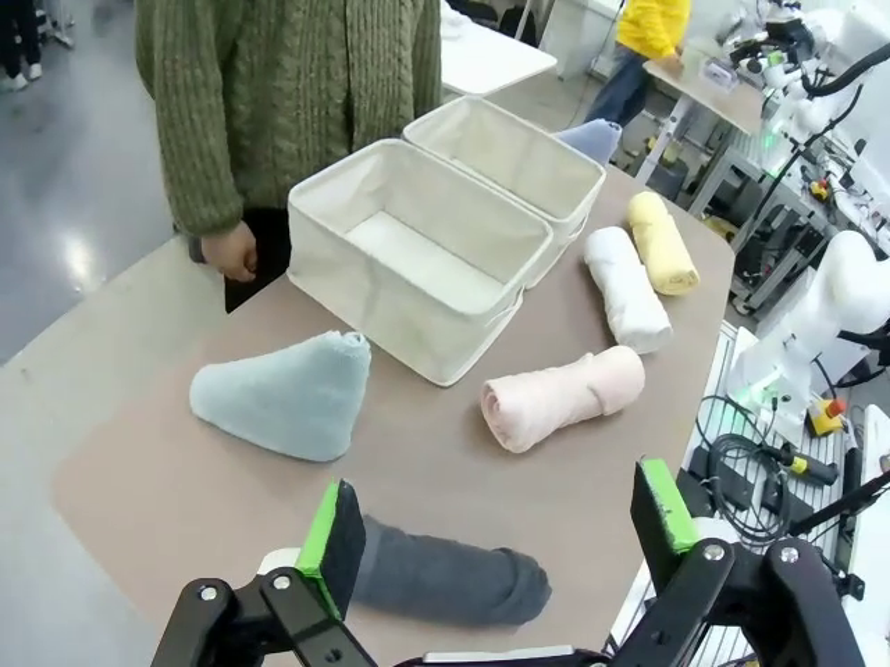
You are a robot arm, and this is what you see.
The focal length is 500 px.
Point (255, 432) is 2.5 centimeters above the work surface.
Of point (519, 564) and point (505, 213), point (519, 564) is lower.
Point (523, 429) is 6.0 centimeters above the work surface.
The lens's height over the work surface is 52.1 centimeters.
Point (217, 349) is 0.0 centimeters above the work surface.
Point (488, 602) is 7.0 centimeters above the work surface.
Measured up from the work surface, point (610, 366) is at 7.8 centimeters.
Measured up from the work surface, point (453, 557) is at 7.7 centimeters.
